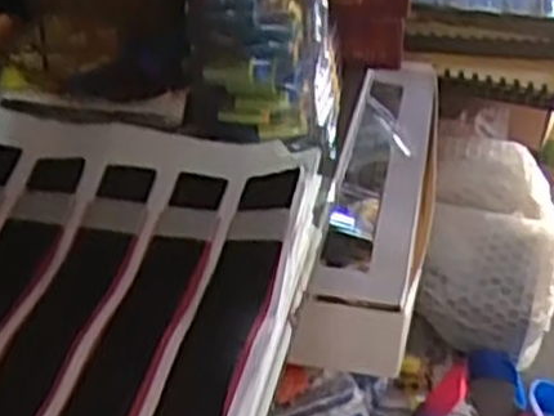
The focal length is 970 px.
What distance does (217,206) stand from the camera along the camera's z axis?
45.7cm

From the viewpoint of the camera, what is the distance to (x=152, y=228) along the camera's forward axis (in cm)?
45.1

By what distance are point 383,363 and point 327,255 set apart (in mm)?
82

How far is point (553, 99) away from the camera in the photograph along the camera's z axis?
83.8cm

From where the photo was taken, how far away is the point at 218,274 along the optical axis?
1.393 feet

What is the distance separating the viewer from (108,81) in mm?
534

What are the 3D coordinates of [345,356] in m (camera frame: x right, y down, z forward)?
(0.046, 0.100, 0.651)

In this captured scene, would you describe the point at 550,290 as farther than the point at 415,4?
No

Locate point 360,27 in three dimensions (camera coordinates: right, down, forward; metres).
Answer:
(0.051, -0.111, 0.597)

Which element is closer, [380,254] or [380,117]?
[380,254]

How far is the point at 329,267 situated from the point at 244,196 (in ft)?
0.623

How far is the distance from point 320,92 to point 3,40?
0.595 ft

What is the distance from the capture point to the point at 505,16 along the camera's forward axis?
0.887 m

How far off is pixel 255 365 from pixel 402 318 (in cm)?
24.9

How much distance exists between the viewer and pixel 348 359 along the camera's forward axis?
65.1cm

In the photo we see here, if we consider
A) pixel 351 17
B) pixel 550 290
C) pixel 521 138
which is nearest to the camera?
pixel 351 17

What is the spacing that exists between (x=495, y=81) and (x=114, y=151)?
474 mm

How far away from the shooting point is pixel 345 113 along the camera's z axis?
22.68 inches

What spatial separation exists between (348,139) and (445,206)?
0.837 ft

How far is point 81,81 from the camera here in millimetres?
537

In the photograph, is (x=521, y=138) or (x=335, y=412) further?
(x=521, y=138)

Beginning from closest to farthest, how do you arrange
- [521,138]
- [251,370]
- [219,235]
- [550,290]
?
[251,370] → [219,235] → [550,290] → [521,138]

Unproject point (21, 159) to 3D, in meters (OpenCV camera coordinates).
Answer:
(-0.124, -0.024, 0.488)
